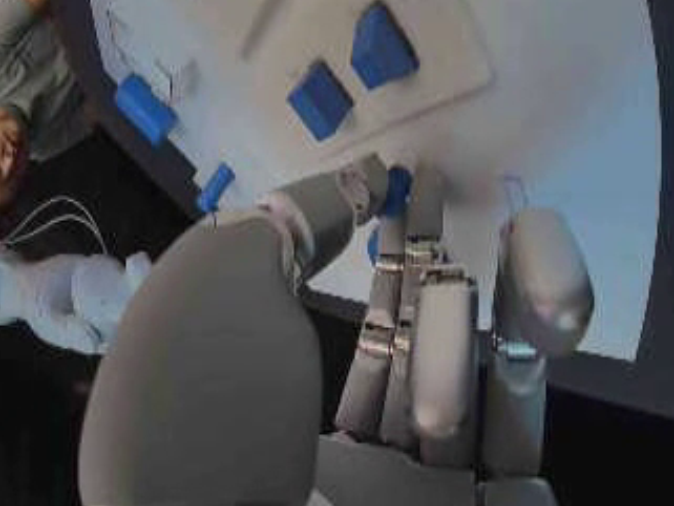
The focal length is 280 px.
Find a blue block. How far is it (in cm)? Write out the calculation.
Location: (381, 53)
Endpoints: (359, 18), (396, 79)
Apparent size = √((396 - 359)² + (79 - 18)²) = 71 px
Real size ≈ 2.0 cm
Distance = focal length × real size / apparent size = 280 × 2.0 / 71 = 7.9 cm
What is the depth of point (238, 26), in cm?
11.3
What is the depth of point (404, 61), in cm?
8.2
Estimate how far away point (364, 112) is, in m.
0.117
